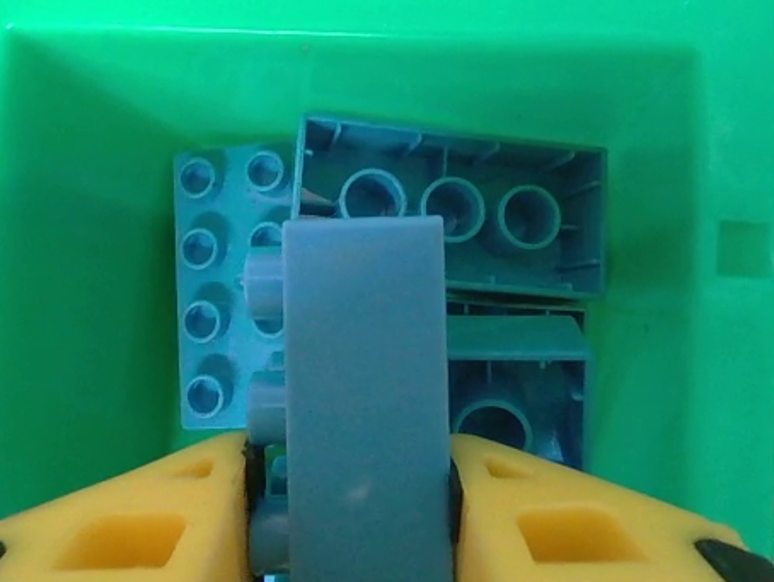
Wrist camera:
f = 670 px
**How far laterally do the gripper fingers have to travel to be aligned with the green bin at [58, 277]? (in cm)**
Left: 5.2 cm

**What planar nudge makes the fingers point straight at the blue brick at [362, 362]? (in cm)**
Right: 0.1 cm; up: 2.3 cm

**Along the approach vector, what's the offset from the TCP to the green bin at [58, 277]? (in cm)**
3.4 cm

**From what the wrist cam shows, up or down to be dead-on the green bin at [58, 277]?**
Up

